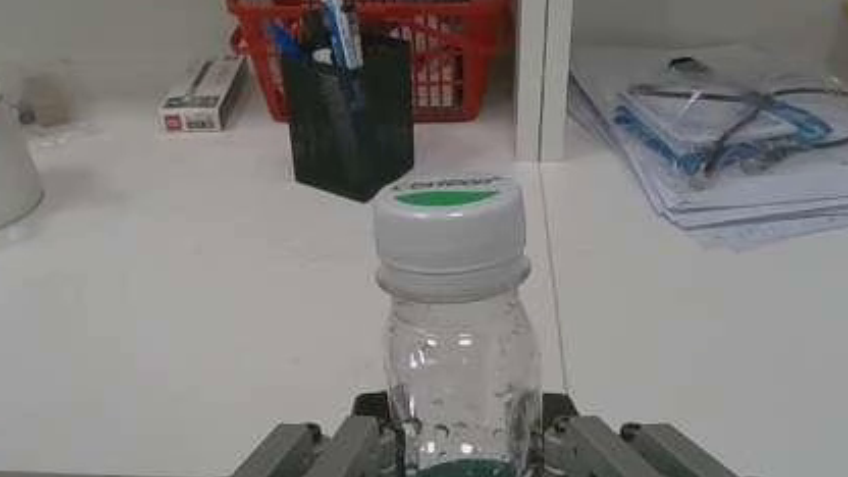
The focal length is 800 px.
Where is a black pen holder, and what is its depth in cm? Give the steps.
Position in the image: (351, 115)
Edge pixels: (289, 121), (409, 118)
Size in pixels = √((409 − 289)² + (121 − 118)²) = 120 px
Actual size ≈ 9.2 cm
Depth = focal length × actual size ÷ size in pixels = 800 × 9.2 ÷ 120 = 61.3 cm
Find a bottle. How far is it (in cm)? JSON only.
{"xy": [463, 369], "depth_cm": 18.0}
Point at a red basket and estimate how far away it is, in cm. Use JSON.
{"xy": [467, 17], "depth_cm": 66.2}
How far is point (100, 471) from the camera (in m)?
0.40
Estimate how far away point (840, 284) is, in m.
0.51
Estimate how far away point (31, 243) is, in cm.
57.8
